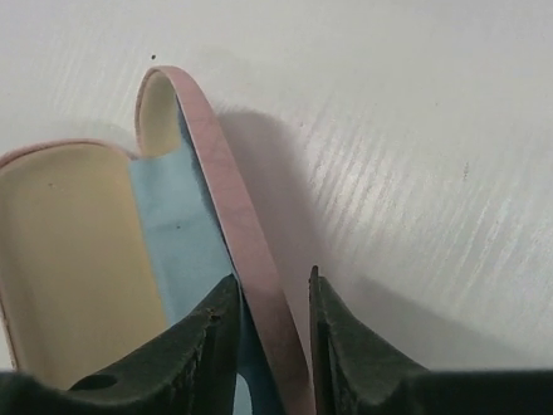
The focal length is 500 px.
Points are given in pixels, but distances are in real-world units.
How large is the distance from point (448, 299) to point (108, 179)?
0.132 m

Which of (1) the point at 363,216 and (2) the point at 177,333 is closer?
(2) the point at 177,333

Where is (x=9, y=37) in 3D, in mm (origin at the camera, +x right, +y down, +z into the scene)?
(-129, -83, 244)

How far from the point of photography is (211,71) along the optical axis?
20.2 cm

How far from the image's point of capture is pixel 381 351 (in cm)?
8.7

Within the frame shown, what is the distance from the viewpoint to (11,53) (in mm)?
243

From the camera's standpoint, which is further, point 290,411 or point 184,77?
point 184,77

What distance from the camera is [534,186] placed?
156mm

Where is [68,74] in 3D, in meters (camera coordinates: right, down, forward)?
(-0.095, -0.060, 0.229)

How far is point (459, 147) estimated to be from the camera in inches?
6.50

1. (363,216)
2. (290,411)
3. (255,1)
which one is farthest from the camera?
(255,1)

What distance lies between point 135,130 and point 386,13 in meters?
0.112

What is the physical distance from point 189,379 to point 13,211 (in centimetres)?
12.9

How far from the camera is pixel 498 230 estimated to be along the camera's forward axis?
0.521ft

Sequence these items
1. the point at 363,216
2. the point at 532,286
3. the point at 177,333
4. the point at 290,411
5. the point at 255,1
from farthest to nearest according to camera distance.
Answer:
the point at 255,1 > the point at 363,216 > the point at 532,286 > the point at 290,411 > the point at 177,333

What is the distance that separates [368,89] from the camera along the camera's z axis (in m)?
0.178

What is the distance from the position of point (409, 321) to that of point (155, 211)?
10.0 cm

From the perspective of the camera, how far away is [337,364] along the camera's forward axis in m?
0.081

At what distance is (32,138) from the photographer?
23.4 cm

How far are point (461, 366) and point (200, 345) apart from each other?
0.346 feet

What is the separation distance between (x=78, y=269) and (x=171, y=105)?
69 mm

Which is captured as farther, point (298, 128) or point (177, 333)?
point (298, 128)

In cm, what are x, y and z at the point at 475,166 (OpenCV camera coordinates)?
(6.7, -1.4, 16.3)
